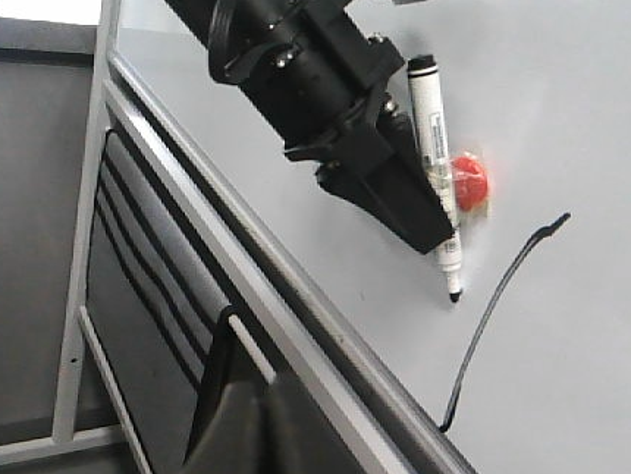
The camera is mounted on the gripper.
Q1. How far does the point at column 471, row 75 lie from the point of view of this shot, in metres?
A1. Approximately 0.392 metres

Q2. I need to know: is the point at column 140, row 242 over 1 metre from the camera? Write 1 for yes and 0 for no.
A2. 0

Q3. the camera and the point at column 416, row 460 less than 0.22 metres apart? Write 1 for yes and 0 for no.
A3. 0

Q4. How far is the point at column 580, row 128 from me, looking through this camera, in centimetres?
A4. Approximately 33.9 centimetres

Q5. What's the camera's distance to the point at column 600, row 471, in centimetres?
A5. Approximately 33.9 centimetres

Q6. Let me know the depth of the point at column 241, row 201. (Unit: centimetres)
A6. Approximately 62.7 centimetres

